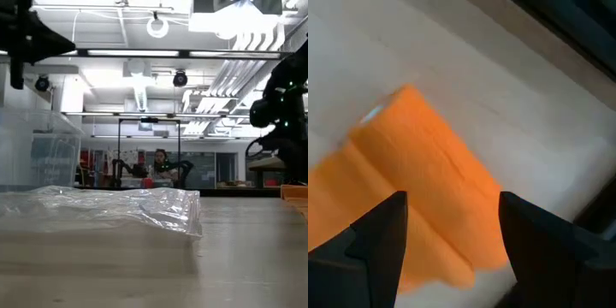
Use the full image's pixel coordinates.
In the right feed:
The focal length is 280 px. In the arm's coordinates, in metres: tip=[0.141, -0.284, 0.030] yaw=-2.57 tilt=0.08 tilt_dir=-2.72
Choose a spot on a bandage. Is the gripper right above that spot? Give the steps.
Bandage: pixel (424, 185)
Where the gripper would land: (447, 177)
Gap right in the picture: about -0.011 m
Gap up in the picture: about -0.004 m
Picture right, in the arm's axes = (cos(yaw), sin(yaw)) = (cos(-2.57), sin(-2.57)) = (-0.841, -0.541)
Picture up, in the arm's axes = (-sin(yaw), cos(yaw)) = (0.541, -0.841)
Move = gap right * picture right + gap up * picture up = -0.011 * (-0.841, -0.541) + (-0.004) * (0.541, -0.841) = (0.007, 0.009) m
New position = tip + move = (0.141, -0.284) + (0.007, 0.009) = (0.148, -0.275) m
Distance to move = sqrt(0.007^2 + 0.009^2) = 0.011 m
Lined up (within 0.02 m)? 0.011 < 0.02, so yes
